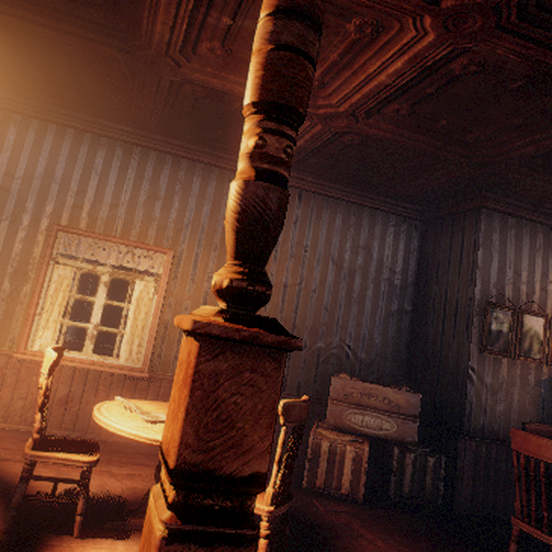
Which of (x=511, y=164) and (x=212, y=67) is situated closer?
(x=212, y=67)

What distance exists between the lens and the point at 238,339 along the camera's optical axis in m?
1.48

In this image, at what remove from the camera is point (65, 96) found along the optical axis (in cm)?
553

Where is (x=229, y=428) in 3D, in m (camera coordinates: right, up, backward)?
(-0.15, -0.45, -1.51)

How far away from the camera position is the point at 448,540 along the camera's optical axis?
5.19 metres

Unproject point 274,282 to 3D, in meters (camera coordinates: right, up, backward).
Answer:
(-0.04, -0.05, -6.94)

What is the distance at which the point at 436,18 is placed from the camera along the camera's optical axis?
3.26 m

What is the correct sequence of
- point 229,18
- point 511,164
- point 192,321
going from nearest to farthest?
point 192,321
point 229,18
point 511,164

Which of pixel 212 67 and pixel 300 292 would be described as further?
pixel 300 292

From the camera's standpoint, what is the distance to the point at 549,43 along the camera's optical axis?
3353mm

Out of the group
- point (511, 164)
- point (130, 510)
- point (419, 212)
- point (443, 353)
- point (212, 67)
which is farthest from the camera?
point (419, 212)

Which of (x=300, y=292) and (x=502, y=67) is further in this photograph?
(x=300, y=292)

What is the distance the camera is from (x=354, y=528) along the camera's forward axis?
16.3 feet

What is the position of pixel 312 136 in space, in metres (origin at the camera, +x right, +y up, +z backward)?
(0.42, 1.67, -5.62)

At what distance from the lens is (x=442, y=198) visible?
23.4ft

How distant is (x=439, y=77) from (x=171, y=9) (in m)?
2.27

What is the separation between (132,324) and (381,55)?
14.3ft

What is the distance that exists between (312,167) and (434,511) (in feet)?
14.5

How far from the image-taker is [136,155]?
635cm

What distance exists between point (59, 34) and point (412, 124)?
11.7 feet

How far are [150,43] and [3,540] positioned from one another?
3.97m

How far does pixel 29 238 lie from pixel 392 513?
17.2ft

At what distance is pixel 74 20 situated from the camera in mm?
3886
